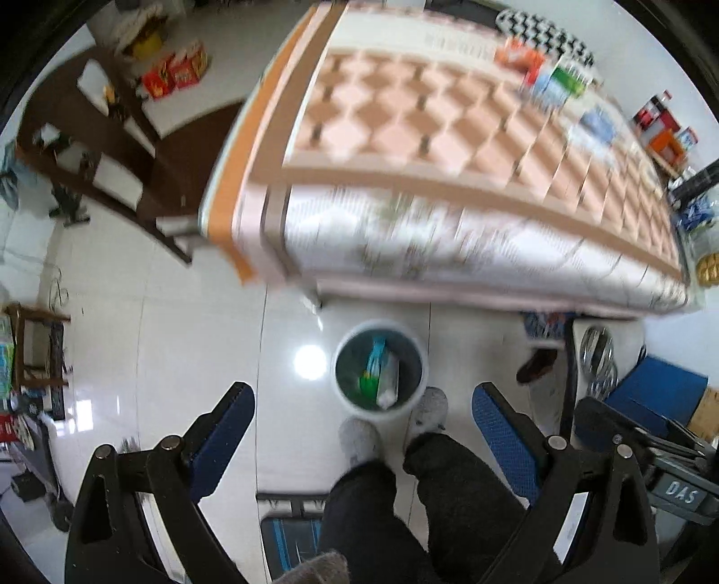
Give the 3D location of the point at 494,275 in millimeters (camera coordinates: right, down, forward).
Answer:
(148, -33, 283)

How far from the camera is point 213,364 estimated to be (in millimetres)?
888

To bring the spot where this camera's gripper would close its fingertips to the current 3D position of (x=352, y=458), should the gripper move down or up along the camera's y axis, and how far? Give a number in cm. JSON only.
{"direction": "down", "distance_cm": 45.4}

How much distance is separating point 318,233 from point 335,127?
5.16 inches

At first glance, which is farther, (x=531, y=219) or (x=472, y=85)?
(x=472, y=85)

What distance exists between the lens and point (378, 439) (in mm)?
852

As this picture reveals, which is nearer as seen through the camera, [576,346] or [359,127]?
[359,127]

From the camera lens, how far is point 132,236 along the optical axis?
948mm

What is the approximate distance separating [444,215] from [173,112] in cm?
188.3

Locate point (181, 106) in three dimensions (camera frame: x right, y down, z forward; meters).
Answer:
(-1.129, -1.244, 1.108)

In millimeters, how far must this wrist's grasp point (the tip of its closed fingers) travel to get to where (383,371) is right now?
689

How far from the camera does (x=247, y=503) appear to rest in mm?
795

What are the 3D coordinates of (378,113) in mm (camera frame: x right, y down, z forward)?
(19, -220, 263)

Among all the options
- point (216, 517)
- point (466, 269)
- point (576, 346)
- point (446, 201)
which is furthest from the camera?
point (216, 517)

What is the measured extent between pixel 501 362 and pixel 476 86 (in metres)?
0.942

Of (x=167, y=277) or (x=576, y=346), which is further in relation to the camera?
(x=167, y=277)

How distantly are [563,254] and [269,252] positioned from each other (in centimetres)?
32.1

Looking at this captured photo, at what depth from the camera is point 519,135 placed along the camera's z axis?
0.275 meters

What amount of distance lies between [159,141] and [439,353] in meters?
1.224

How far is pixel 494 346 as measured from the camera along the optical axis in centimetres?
96.9

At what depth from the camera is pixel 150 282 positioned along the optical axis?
919 mm

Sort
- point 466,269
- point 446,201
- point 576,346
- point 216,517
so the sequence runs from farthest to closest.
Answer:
point 216,517, point 576,346, point 466,269, point 446,201

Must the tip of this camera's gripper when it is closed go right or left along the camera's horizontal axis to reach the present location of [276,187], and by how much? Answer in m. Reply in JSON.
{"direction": "left", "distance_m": 0.081}

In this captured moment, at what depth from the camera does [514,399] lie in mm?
936

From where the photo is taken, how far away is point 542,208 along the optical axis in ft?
0.827

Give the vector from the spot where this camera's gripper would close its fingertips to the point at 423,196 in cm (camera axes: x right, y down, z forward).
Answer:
(5.8, -13.7, 11.2)

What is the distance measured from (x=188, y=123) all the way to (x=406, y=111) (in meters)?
0.779
